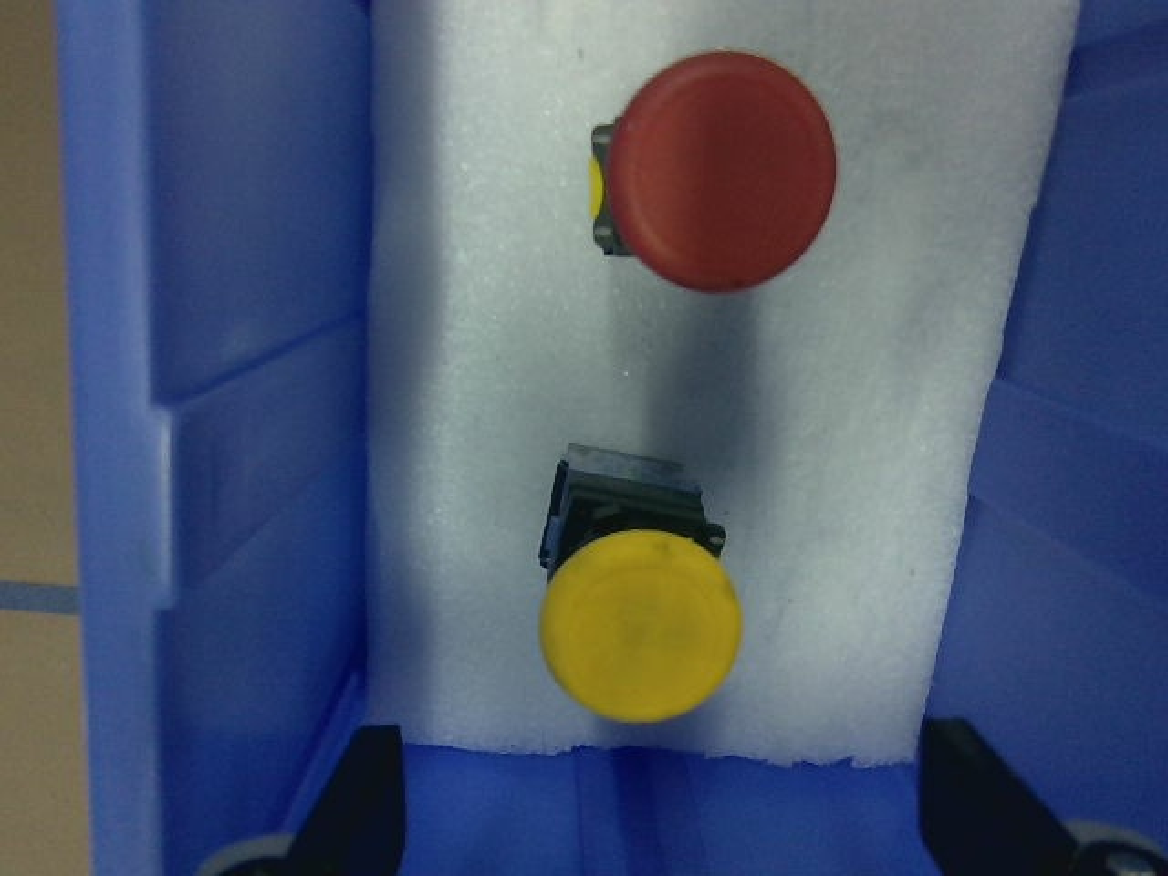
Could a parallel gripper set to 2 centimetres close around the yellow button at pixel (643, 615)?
No.

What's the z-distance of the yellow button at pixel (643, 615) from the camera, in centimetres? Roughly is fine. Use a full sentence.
From the viewpoint of this photo, the yellow button at pixel (643, 615) is 16 centimetres away.

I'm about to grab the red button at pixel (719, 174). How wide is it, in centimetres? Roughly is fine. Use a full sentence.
The width of the red button at pixel (719, 174) is 4 centimetres.

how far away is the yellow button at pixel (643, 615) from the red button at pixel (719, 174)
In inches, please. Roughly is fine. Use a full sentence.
The straight-line distance between the red button at pixel (719, 174) and the yellow button at pixel (643, 615) is 3 inches.

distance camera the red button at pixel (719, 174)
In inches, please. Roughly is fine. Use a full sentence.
The red button at pixel (719, 174) lies at roughly 5 inches from the camera.

